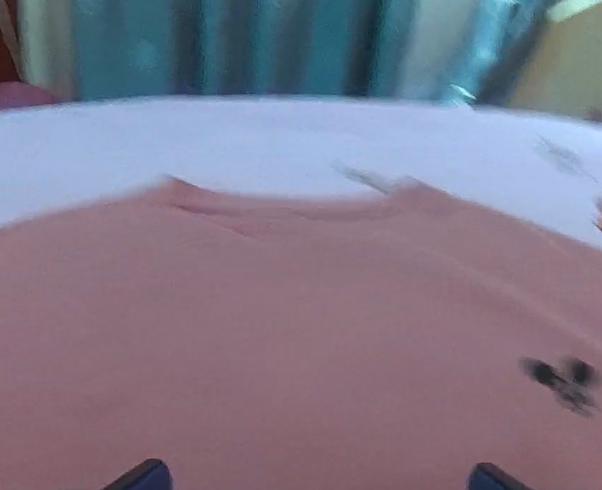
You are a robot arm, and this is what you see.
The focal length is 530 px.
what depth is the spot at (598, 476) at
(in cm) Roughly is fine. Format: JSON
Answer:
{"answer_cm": 20}
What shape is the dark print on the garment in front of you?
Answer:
A mouse-head shape with round ears
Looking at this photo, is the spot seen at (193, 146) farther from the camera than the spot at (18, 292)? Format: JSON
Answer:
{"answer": true}
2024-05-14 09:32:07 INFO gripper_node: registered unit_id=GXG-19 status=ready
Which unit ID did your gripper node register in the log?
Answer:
GXG-19
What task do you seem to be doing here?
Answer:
I seem to be handling or folding a shirt laid out flat.
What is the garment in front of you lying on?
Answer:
The pink shirt is lying on a pale, bluish-white cloth-like surface.
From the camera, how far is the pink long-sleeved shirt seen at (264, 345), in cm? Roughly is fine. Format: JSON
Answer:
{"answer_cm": 26}
